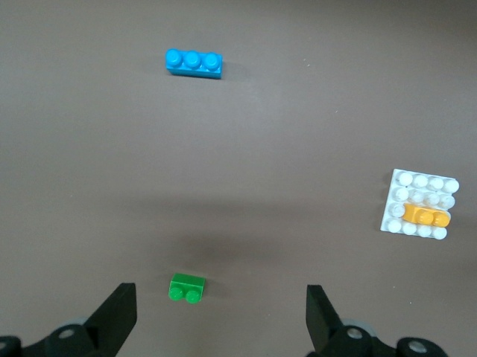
<question>quick one: does the blue brick at x=192, y=63 move right or left to get to the yellow block at x=416, y=215? Format: JSON</question>
<answer>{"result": "right"}</answer>
<question>Vertically in the image, from the blue brick at x=192, y=63 to the yellow block at x=416, y=215: up or down? Format: JSON</question>
<answer>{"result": "down"}</answer>
